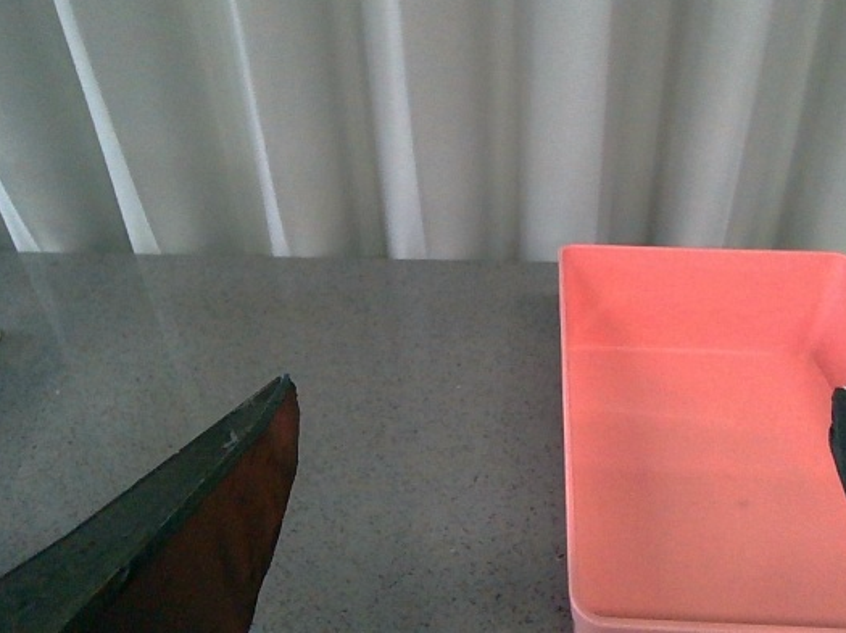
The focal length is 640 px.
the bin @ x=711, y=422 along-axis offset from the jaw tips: 0.289 m
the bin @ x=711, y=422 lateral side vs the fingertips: right
